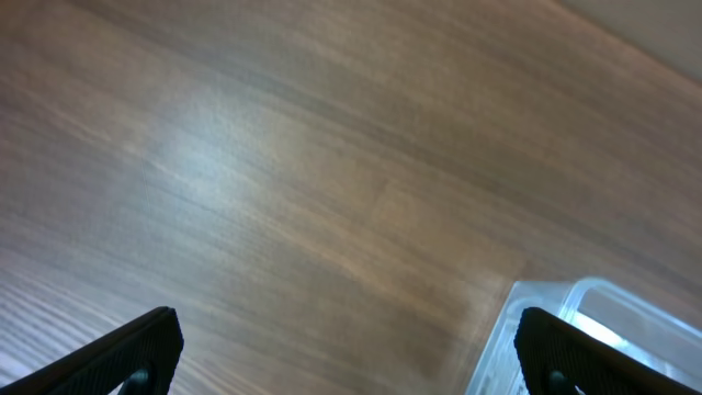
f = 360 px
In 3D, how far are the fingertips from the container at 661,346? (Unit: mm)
~438 mm

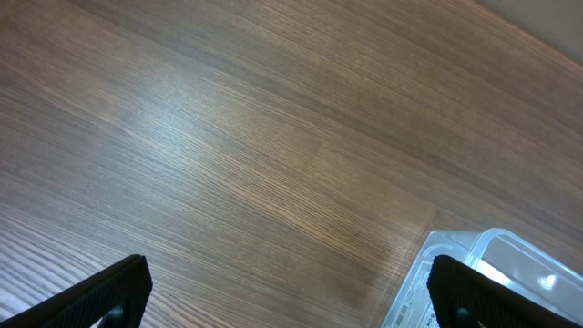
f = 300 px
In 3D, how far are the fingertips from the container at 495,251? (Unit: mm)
~374 mm

